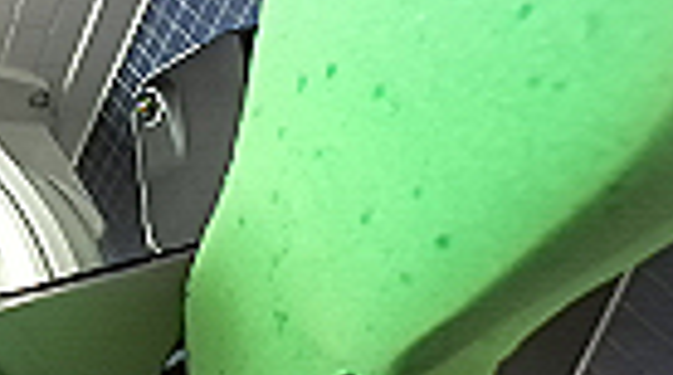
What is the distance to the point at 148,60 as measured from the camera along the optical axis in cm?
101.5

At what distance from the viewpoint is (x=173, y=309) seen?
18.6 cm

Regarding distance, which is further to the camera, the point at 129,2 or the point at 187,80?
the point at 129,2

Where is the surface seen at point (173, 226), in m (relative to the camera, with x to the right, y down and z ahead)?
(-0.248, 0.059, 0.624)

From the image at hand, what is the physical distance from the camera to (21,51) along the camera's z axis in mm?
863

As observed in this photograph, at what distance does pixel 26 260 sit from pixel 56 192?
15.0cm

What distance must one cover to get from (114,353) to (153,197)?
53.6 cm

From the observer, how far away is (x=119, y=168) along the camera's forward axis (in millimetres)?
1093

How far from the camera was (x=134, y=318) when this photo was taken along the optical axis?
0.555 feet

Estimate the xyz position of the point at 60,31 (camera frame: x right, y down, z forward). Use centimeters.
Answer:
(-61.2, -34.8, 90.1)

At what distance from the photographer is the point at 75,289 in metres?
0.152

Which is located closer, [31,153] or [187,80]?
[187,80]

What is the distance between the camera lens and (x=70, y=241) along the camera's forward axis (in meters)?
0.607

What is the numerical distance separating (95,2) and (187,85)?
511 millimetres

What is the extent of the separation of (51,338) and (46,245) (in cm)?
54.1

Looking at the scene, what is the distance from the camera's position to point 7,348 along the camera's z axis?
0.114 metres

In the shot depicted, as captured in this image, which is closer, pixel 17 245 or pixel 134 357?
pixel 134 357
